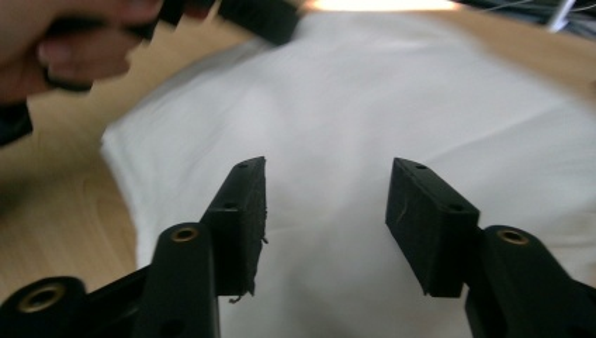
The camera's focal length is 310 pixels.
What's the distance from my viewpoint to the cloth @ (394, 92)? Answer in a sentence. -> The cloth @ (394, 92) has a depth from the camera of 28.9 centimeters.
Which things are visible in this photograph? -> The photograph shows black gripper jaws, a white cloth, a wooden-looking surface, part of a hand with a dark object, and some blurred items at the top right.
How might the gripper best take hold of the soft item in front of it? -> It should pinch a raised fold or an edge of the fabric between its jaws and lift gently.
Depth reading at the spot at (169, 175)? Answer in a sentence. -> From the look of it, the spot at (169, 175) is 23.7 centimeters from the camera.
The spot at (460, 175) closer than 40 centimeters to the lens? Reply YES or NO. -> YES
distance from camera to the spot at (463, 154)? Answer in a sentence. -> From the look of it, the spot at (463, 154) is 23.5 centimeters from the camera.
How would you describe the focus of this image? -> The image is rather soft, with the background noticeably blurred and the gripper jaws comparatively clearer.
